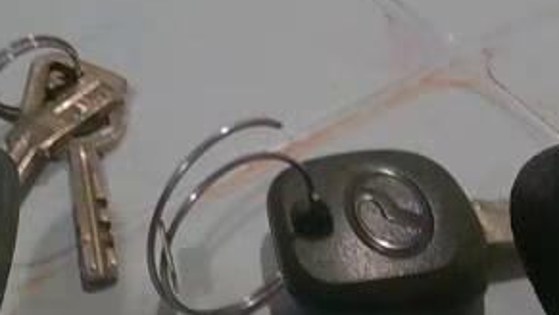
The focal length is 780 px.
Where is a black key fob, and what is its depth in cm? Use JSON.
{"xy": [398, 250], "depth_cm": 11.2}
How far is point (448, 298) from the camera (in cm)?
11.0
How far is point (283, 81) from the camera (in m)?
0.16
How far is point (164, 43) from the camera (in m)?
0.17
